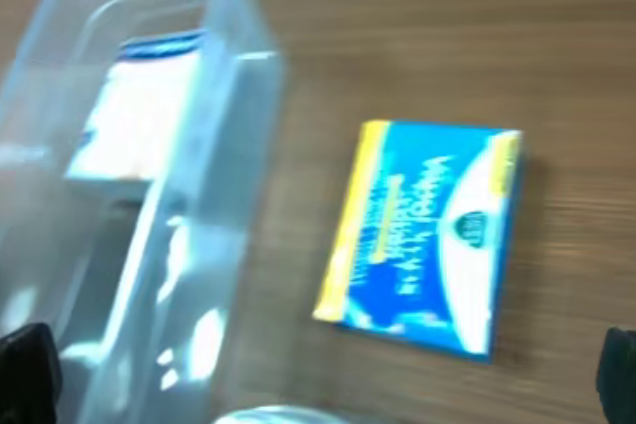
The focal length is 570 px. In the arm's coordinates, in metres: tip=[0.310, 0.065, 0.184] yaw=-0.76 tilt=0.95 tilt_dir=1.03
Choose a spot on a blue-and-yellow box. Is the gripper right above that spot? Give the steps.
Blue-and-yellow box: pixel (412, 280)
Where the gripper would land: (466, 414)
Gap right in the image ≈ -0.016 m
Gap up in the image ≈ 0.056 m
Image right, in the arm's axes = (cos(yaw), sin(yaw)) = (cos(-0.76), sin(-0.76)) = (0.725, -0.689)
Image up, in the arm's axes = (-sin(yaw), cos(yaw)) = (0.689, 0.725)
Move = gap right × image right + gap up × image up = -0.016 × (0.725, -0.689) + 0.056 × (0.689, 0.725) = (0.027, 0.052) m
Goal = tip + move = (0.310, 0.065) + (0.027, 0.052) = (0.337, 0.117) m
Distance to move = √(0.027² + 0.052²) = 0.059 m
Lined up (within 0.02 m)? 0.059 ≥ 0.02, so no
